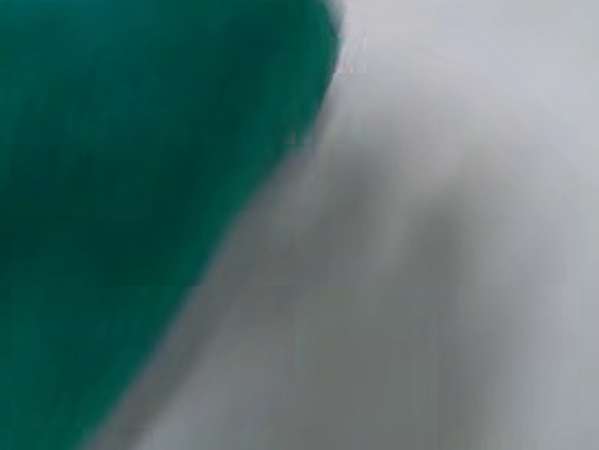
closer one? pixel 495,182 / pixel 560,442 pixel 560,442
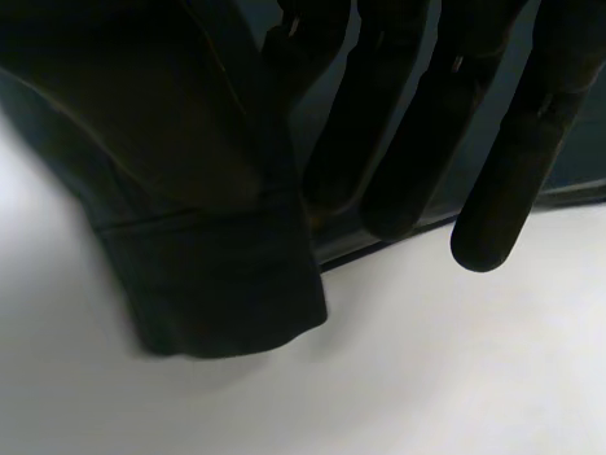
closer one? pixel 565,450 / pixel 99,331 pixel 99,331
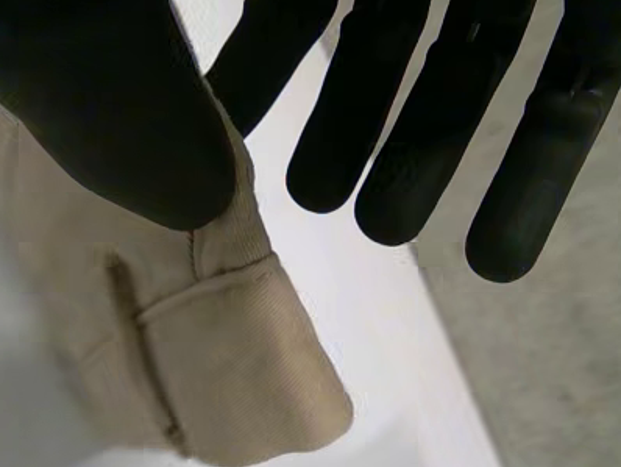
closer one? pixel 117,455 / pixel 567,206 pixel 117,455
